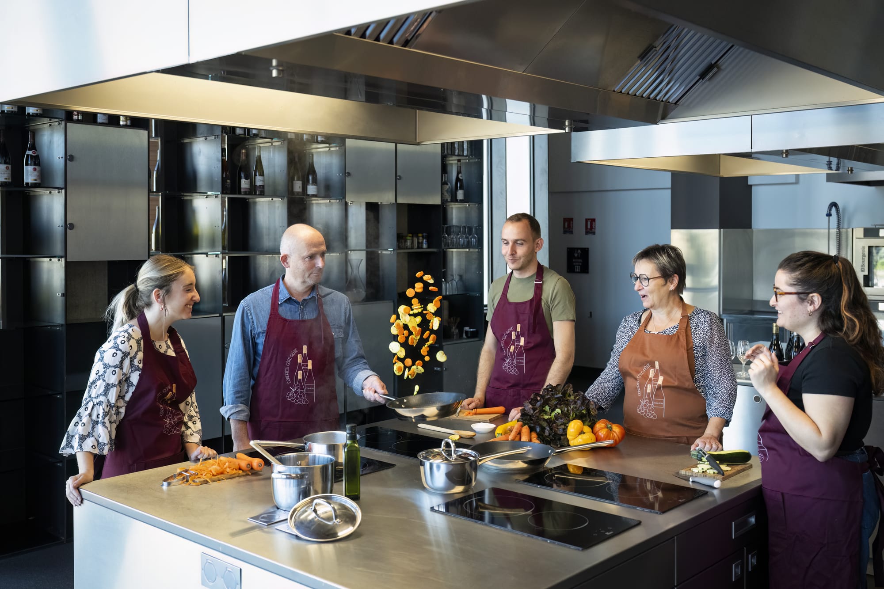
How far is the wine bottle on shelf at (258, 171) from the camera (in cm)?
543.0
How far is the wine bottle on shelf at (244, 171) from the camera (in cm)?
537.1
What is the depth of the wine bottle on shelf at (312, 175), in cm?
557.4
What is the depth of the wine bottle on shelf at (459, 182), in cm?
720.3
